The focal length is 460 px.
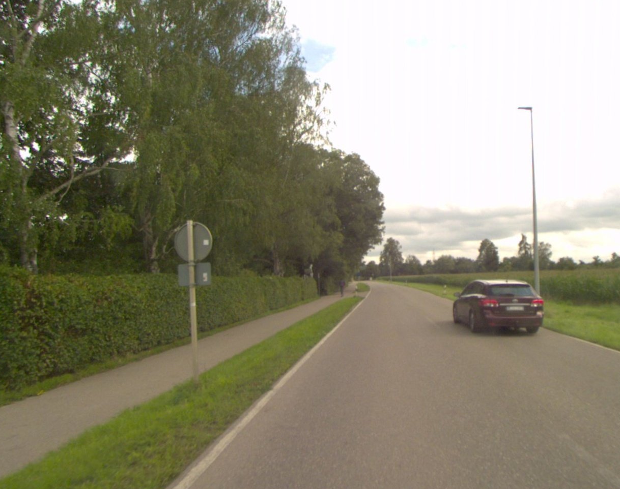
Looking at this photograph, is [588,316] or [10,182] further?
[588,316]

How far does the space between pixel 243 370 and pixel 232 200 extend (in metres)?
13.2

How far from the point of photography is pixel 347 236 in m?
67.6

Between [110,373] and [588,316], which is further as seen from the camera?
[588,316]

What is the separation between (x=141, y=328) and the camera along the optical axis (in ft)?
47.9

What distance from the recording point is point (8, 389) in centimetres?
996

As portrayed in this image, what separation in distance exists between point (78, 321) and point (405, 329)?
8.77 metres

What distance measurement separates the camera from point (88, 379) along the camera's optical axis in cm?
1179

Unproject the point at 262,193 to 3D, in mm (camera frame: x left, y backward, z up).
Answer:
(2231, -25482, 2607)

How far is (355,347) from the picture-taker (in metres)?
10.9

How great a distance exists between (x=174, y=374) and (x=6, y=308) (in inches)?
144

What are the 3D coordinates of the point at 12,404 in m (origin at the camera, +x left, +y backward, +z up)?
(5.52, -9.63, -3.10)

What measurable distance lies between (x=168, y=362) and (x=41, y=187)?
681 cm

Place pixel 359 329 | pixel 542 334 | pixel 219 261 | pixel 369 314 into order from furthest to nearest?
1. pixel 219 261
2. pixel 369 314
3. pixel 359 329
4. pixel 542 334

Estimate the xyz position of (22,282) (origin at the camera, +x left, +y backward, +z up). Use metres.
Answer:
(5.91, -10.84, -0.85)

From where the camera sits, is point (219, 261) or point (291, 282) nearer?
point (219, 261)

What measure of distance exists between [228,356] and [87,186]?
338 inches

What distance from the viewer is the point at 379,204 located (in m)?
71.7

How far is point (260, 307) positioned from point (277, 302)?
4308 millimetres

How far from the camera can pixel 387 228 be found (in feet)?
230

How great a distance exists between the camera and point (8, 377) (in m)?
9.94

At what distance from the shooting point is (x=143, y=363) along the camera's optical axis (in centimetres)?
1409

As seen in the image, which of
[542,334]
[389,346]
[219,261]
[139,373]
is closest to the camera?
[542,334]
